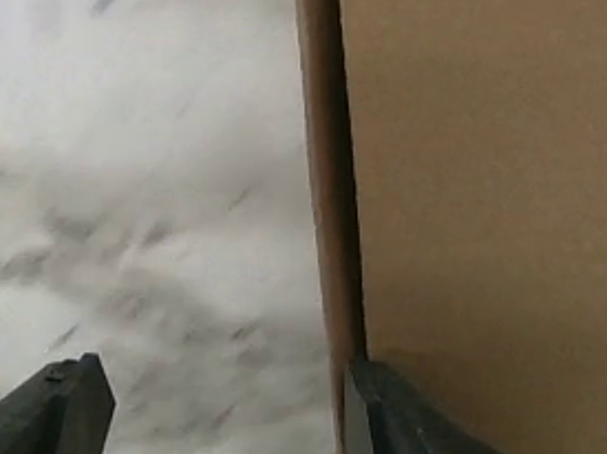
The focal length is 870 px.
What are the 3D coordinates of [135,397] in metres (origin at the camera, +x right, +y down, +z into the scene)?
(-0.044, 0.045, 0.224)

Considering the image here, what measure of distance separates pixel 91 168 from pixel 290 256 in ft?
0.190

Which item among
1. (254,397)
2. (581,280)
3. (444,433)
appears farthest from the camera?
(254,397)

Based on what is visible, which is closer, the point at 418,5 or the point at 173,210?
the point at 418,5

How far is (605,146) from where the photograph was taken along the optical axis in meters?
0.145

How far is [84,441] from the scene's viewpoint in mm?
137

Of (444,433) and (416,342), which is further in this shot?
(416,342)

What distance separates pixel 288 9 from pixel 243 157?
38mm

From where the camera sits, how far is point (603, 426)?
14.4 cm

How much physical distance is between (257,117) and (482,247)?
8.8 cm

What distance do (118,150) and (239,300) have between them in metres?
0.051

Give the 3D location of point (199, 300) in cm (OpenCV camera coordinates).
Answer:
(-2.7, 1.9, 22.1)

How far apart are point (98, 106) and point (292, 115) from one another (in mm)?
52

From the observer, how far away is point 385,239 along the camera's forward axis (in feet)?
0.486

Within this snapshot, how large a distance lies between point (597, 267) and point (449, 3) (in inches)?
1.97

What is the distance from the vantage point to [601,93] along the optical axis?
0.145 metres

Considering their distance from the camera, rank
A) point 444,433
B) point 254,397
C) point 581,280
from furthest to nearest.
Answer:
1. point 254,397
2. point 581,280
3. point 444,433

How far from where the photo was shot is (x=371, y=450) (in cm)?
12.0

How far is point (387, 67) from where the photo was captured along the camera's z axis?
14.7 centimetres

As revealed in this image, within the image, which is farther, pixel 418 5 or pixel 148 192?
pixel 148 192

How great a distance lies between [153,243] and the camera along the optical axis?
223 mm

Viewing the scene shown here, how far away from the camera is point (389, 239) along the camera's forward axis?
148 millimetres

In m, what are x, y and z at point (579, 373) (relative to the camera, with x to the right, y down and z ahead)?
(0.046, 0.024, 0.145)
